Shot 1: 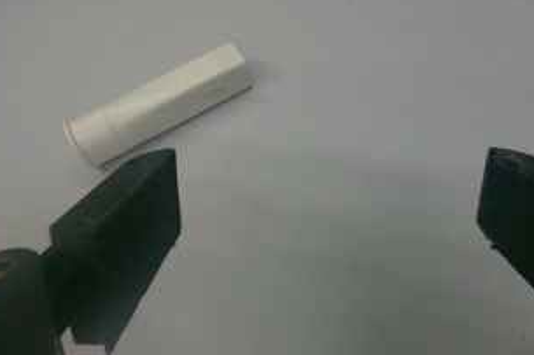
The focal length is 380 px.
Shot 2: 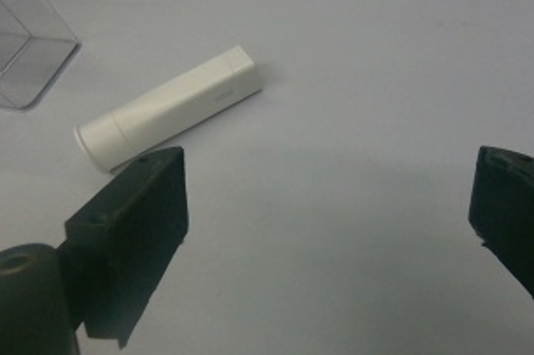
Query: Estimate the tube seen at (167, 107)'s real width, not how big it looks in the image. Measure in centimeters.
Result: 2.5 centimeters
